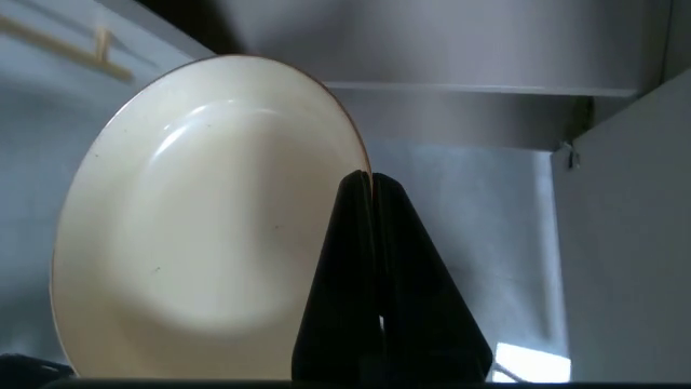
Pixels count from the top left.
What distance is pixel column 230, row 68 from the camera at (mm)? It's roughly 164 mm from the lens.
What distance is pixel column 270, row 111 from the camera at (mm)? It's roughly 172 mm from the lens.
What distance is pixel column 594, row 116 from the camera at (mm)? It's roughly 458 mm from the lens.
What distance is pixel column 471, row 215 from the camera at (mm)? It's roughly 737 mm from the lens.
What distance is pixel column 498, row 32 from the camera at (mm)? It's roughly 361 mm from the lens.
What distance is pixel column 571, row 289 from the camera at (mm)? It's roughly 507 mm from the lens.
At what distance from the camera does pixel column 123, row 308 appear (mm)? The camera is 165 mm from pixel column 123, row 308.
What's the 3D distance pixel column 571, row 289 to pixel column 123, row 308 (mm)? My estimate is 558 mm.
